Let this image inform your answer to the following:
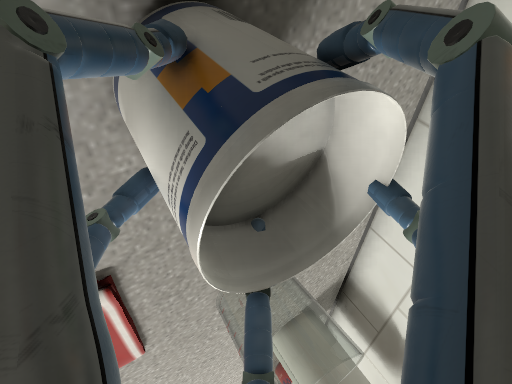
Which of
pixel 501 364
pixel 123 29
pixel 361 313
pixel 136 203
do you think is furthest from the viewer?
pixel 361 313

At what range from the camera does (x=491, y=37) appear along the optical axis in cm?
6.0

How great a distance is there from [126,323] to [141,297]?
0.03 m

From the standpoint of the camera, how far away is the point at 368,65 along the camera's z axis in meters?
0.30

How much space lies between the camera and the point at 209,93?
0.12m

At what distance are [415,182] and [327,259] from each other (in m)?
0.18

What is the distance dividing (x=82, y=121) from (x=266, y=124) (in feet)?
0.46

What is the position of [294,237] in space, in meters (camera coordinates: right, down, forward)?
(0.021, 0.025, 0.190)

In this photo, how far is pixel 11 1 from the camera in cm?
6.1

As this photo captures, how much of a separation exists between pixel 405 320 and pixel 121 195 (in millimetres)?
533

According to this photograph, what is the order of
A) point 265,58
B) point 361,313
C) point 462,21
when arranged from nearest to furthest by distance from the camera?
1. point 462,21
2. point 265,58
3. point 361,313

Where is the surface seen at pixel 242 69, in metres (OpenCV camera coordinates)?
(-0.005, -0.044, 0.122)

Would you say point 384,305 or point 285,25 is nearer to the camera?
point 285,25

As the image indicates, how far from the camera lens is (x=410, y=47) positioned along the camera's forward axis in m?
0.08

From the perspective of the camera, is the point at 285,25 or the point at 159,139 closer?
the point at 159,139

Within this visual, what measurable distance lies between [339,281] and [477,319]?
64.3 centimetres

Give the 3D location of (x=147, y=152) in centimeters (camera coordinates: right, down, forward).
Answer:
(-4.8, -1.7, 15.1)

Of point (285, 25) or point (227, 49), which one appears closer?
point (227, 49)

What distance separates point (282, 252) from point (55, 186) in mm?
147

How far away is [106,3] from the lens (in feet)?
0.54

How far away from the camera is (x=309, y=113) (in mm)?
171

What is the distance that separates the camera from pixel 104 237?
14.8cm

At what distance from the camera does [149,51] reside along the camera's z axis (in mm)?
105
